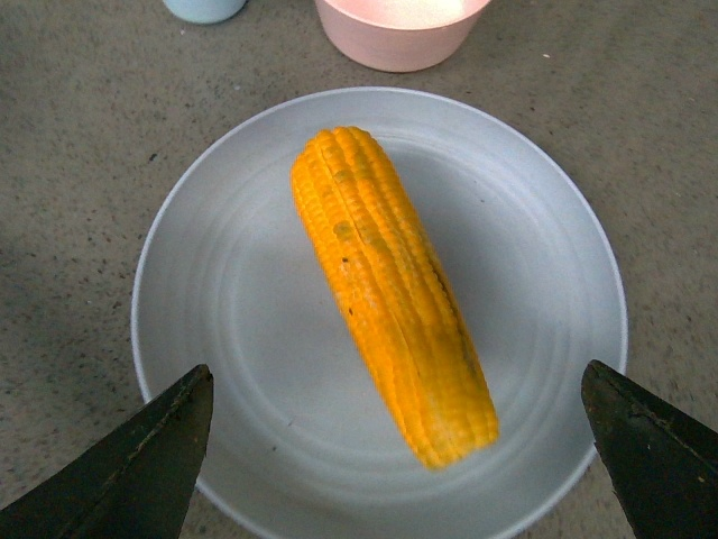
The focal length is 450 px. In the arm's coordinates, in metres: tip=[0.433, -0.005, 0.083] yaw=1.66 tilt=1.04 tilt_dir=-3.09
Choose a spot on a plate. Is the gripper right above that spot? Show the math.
Plate: at (236, 316)
Where the gripper would land: (358, 449)
Offset right in the picture ≈ -0.061 m
Offset up in the picture ≈ 0.059 m
Picture right, in the arm's axes = (cos(yaw), sin(yaw)) = (cos(1.66), sin(1.66)) = (-0.089, 0.996)
Picture up, in the arm's axes = (-sin(yaw), cos(yaw)) = (-0.996, -0.089)
Move = offset right * picture right + offset up * picture up = -0.061 * (-0.089, 0.996) + 0.059 * (-0.996, -0.089) = (-0.053, -0.066) m
New position = tip + move = (0.433, -0.005) + (-0.053, -0.066) = (0.380, -0.071) m
Distance to move = sqrt((-0.053)^2 + (-0.066)^2) = 0.085 m
Lined up (within 0.02 m)? 0.085 >= 0.02, so no
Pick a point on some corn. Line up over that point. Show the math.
Corn: at (386, 288)
Where the gripper would land: (358, 449)
Offset right in the picture ≈ 0.007 m
Offset up in the picture ≈ 0.054 m
Picture right, in the arm's axes = (cos(yaw), sin(yaw)) = (cos(1.66), sin(1.66)) = (-0.089, 0.996)
Picture up, in the arm's axes = (-sin(yaw), cos(yaw)) = (-0.996, -0.089)
Move = offset right * picture right + offset up * picture up = 0.007 * (-0.089, 0.996) + 0.054 * (-0.996, -0.089) = (-0.054, 0.002) m
New position = tip + move = (0.433, -0.005) + (-0.054, 0.002) = (0.379, -0.003) m
Distance to move = sqrt((-0.054)^2 + 0.002^2) = 0.054 m
Lined up to begin with (within 0.02 m)? 0.054 >= 0.02, so no
